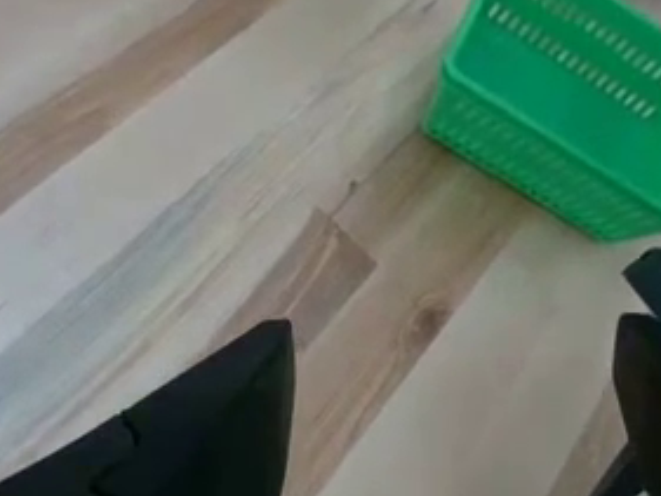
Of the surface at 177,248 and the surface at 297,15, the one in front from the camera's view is the surface at 177,248.
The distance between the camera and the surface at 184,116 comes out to 0.363 m.
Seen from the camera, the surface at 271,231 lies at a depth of 0.357 m.
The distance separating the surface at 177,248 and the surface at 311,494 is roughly 0.120 m.
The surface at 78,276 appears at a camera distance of 0.322 m.
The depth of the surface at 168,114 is 0.361 m.
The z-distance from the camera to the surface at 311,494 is 0.321 m.
